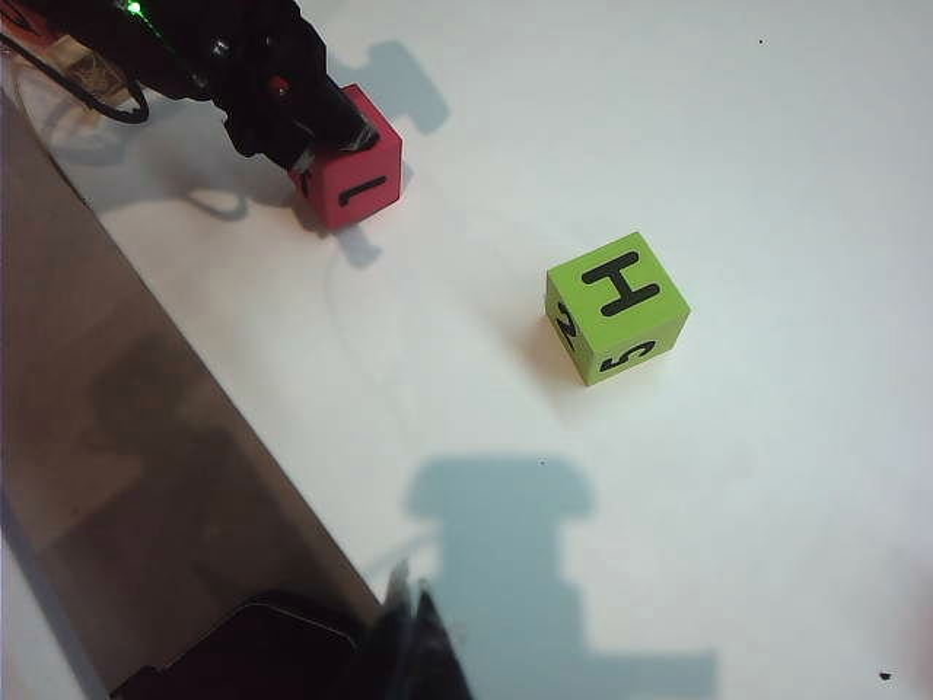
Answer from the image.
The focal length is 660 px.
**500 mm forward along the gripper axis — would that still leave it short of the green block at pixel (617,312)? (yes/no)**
no

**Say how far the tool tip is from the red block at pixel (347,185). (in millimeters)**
313 mm

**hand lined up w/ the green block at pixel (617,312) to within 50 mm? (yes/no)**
no

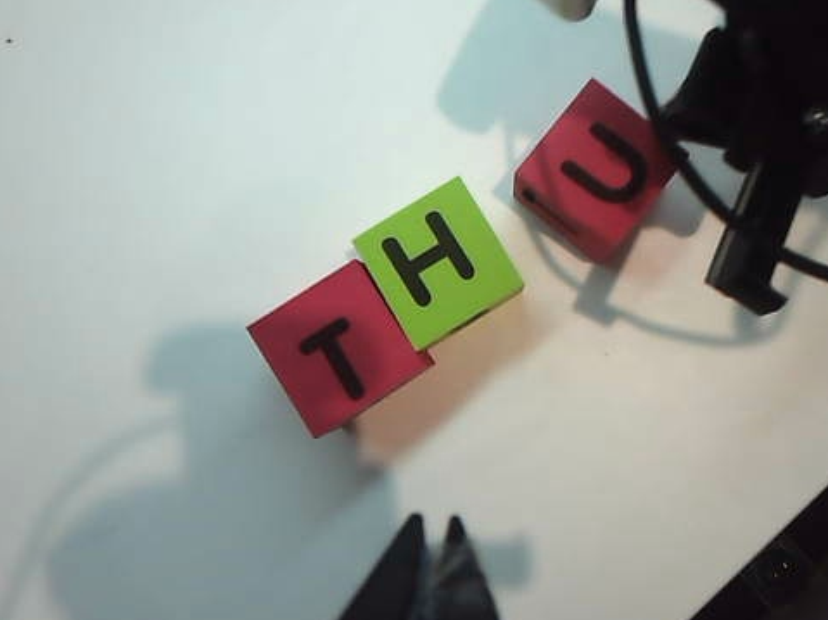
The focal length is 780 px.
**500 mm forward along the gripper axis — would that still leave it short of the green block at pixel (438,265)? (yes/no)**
no

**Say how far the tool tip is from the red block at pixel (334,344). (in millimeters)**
219 mm

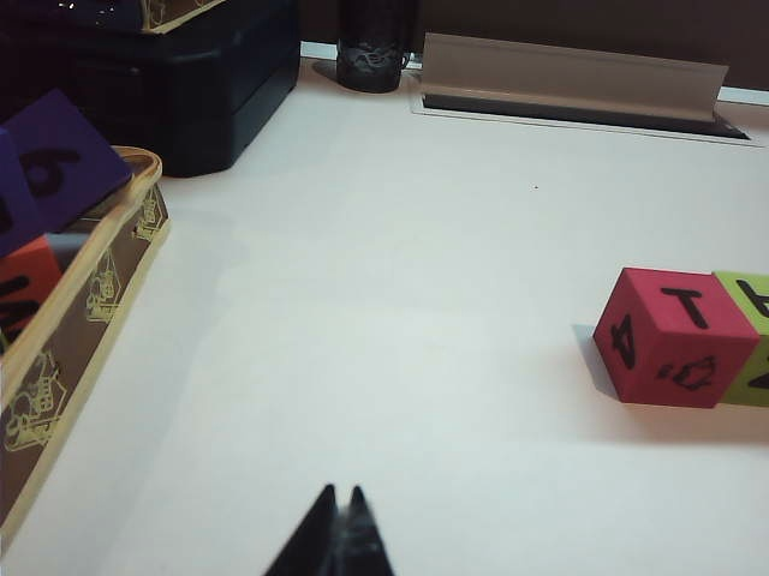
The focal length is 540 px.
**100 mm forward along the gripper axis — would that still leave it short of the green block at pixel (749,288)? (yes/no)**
yes

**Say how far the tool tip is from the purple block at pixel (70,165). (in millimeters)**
253 mm

